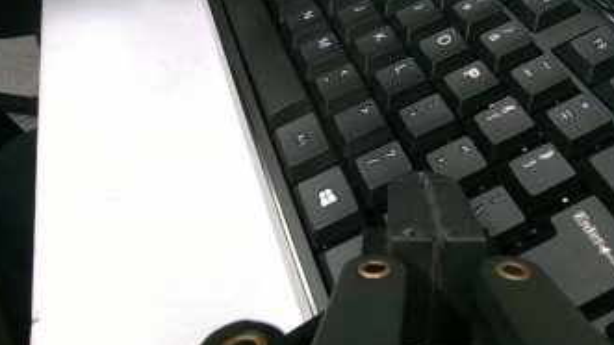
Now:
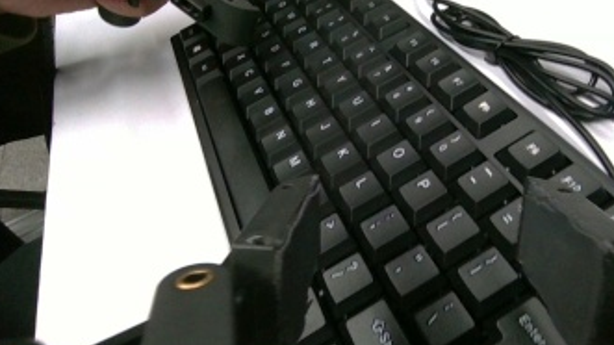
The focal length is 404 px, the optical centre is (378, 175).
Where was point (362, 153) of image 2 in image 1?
[402, 38]
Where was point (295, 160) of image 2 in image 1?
[325, 42]
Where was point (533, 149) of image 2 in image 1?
[599, 44]
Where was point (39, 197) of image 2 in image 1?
[30, 102]
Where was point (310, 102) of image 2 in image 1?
out of view
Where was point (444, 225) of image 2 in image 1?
[494, 117]
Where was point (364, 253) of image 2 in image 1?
[402, 140]
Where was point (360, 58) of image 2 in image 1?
out of view
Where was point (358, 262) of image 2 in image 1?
[396, 150]
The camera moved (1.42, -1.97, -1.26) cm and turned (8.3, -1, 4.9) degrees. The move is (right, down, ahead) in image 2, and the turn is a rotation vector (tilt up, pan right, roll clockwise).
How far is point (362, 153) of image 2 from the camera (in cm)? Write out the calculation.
Match in image 1: (402, 38)
Lens distortion: small
Without the rotation = (402, 38) rotated by (-8.3, 1, -4.9) degrees = (399, 99)
Shift in y = 99 - 153 = -54 px
Pixels from centre = 99 - 175 = -76 px
Depth = (focal length · move down - pixels from centre · move ahead) / shift = (404 · (-1.97) - (-76) · (-1.26)) / (-54) = (-795.88 - 95.76) / (-54) = -891.64 / (-54) = 16.5 cm
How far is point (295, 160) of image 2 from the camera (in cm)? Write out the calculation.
Match in image 1: (325, 42)
Lens distortion: small
Without the rotation = (325, 42) rotated by (-8.3, 1, -4.9) degrees = (326, 109)
Shift in y = 109 - 160 = -51 px
Pixels from centre = 109 - 175 = -66 px
Depth = (focal length · move down - pixels from centre · move ahead) / shift = (404 · (-1.97) - (-66) · (-1.26)) / (-51) = (-795.88 - 83.16) / (-51) = -879.04 / (-51) = 17.2 cm
